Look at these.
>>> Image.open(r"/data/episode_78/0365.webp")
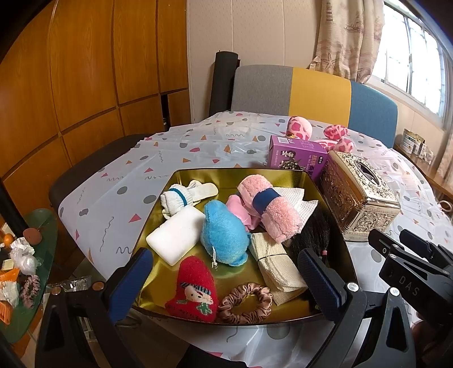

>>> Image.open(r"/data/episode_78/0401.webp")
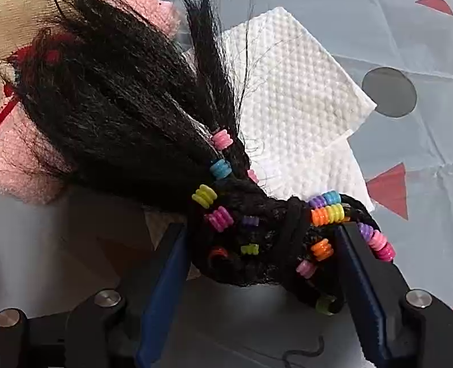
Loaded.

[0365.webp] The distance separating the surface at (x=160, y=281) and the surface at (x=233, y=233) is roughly 13 cm.
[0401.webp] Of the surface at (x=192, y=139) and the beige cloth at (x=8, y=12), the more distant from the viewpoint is the beige cloth at (x=8, y=12).
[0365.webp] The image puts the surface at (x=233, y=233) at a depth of 20 cm.
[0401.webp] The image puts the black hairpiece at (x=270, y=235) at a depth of 11 cm.
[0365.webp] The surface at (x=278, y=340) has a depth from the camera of 15 cm.
